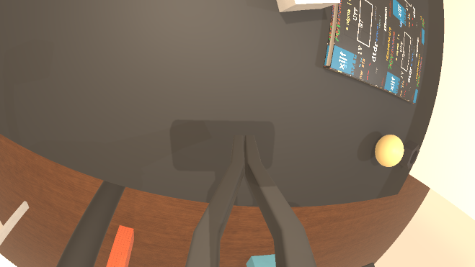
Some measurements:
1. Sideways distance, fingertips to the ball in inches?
right by 6.8
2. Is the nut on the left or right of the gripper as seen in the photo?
right
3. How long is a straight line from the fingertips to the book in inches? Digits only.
6.6
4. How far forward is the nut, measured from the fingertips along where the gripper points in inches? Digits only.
1.3
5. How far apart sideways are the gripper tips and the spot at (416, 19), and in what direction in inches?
right by 9.6
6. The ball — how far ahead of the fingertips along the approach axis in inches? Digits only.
0.6
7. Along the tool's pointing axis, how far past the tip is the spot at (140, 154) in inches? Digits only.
0.2
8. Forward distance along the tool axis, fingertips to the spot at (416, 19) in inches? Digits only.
4.1
